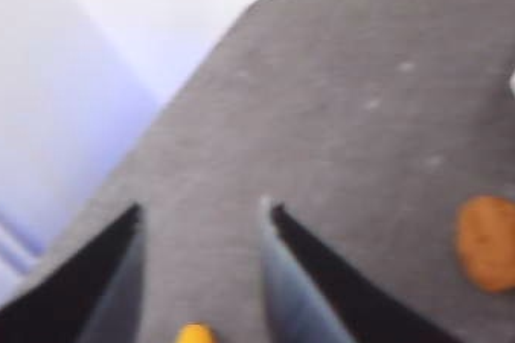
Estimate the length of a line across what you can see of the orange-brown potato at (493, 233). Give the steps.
Physical size ≈ 7.9 cm
Opposite edges: (488, 196), (503, 292)
Size in pixels = √((503 − 488)² + (292 − 196)²) = 97 px
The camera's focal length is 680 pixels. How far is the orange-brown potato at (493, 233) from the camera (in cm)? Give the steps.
Depth = focal length × physical size / size in pixels = 680 × 7.9 / 97 = 55.4 cm
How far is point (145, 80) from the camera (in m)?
1.743
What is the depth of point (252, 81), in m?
1.038
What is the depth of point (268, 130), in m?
0.923
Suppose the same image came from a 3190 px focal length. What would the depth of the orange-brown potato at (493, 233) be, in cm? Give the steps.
Depth = focal length × physical size / size in pixels = 3190 × 7.9 / 97 = 259.8 cm
